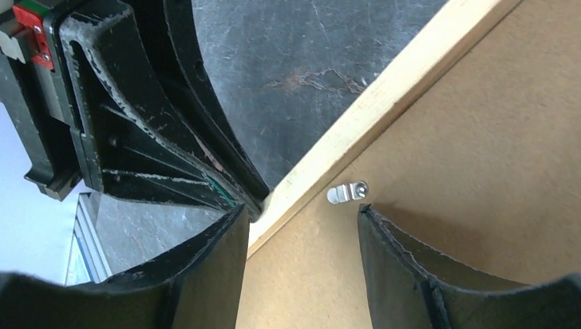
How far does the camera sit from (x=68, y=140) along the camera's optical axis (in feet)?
0.50

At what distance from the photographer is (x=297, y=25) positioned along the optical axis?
0.20 m

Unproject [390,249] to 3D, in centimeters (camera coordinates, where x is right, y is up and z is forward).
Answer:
(2.7, -2.3, 9.2)

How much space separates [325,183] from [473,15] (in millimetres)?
91

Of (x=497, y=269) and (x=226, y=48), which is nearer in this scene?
(x=497, y=269)

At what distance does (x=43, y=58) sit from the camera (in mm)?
111

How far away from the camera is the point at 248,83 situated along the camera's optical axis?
0.23 meters

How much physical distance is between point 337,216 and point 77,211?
0.54 metres

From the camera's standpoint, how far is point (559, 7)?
0.336ft

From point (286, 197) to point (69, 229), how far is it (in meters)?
0.55

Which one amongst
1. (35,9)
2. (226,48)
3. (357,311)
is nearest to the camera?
(35,9)

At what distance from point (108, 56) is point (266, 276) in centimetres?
14.3

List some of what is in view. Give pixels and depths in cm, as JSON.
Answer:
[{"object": "small silver metal turn clip", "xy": [347, 191], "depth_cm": 15.9}]

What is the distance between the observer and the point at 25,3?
0.334ft

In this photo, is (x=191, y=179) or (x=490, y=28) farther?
(x=191, y=179)

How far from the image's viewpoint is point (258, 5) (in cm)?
22.6

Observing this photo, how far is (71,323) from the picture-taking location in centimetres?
4.3

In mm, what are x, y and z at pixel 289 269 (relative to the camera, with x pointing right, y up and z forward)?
(0, -58, 189)
